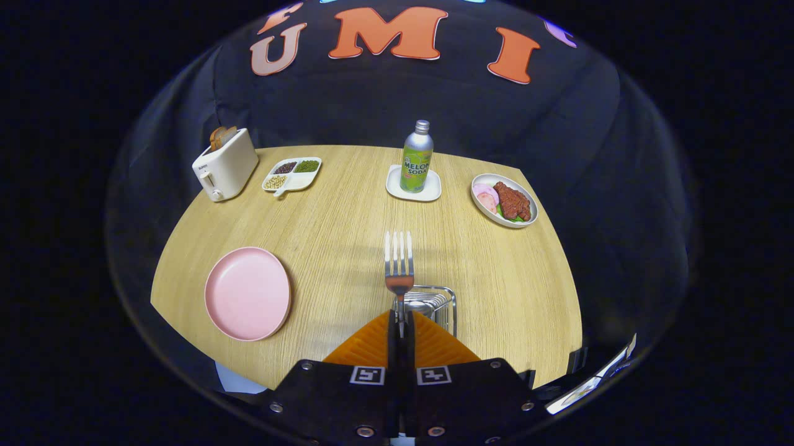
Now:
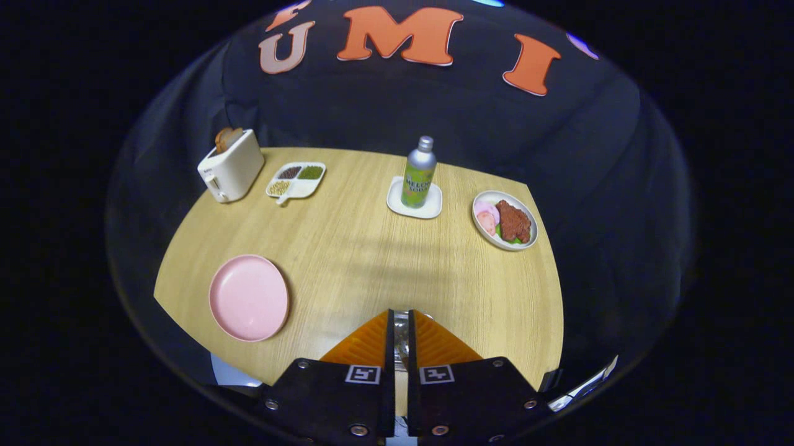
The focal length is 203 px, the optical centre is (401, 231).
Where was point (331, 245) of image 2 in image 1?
[333, 232]
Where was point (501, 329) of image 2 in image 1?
[518, 308]
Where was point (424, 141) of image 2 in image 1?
[421, 124]
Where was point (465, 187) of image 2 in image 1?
[461, 172]
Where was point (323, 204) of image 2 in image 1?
[321, 195]
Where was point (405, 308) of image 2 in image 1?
[417, 292]
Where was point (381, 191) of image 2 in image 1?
[379, 179]
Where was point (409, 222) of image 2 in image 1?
[410, 205]
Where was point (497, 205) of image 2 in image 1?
[495, 187]
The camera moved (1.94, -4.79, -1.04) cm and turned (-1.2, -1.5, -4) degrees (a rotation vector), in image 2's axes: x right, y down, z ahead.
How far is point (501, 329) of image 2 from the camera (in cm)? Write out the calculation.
Match in image 1: (518, 308)
Lens distortion: too large to triangulate
Depth by eye ≈ 31.6 cm
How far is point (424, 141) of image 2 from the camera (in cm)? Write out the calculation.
Match in image 1: (421, 124)
Lens distortion: too large to triangulate
Depth by eye ≈ 35.1 cm
